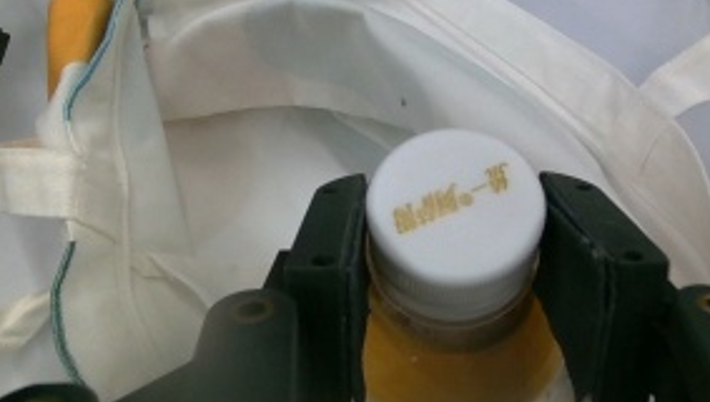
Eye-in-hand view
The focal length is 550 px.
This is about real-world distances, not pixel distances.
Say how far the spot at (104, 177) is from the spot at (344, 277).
About 6.4 in.
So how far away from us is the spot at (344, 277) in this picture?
About 3.0 in.
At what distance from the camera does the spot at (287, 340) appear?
About 2.6 in.
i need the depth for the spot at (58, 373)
About 10.1 in.
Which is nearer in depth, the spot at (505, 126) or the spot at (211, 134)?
The spot at (505, 126).
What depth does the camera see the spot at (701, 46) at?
About 8.0 in.
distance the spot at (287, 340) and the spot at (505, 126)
About 5.5 in.
